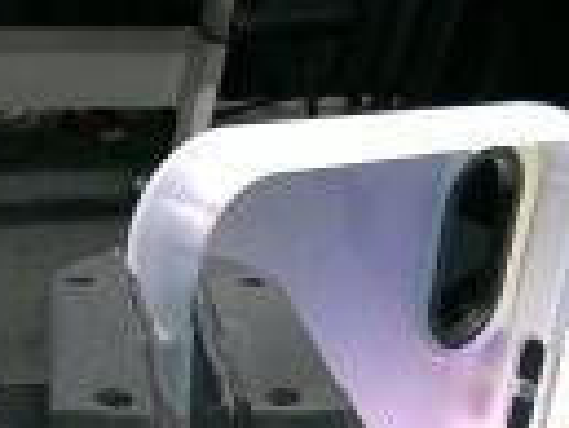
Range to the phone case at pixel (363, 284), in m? approximately 0.171 m
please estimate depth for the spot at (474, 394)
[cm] approximately 19.0 cm
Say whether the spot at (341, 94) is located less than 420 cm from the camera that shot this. yep
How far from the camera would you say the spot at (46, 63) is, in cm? approximately 163.8 cm
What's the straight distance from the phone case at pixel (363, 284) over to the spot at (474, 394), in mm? approximately 36 mm
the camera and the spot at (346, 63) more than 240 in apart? nope
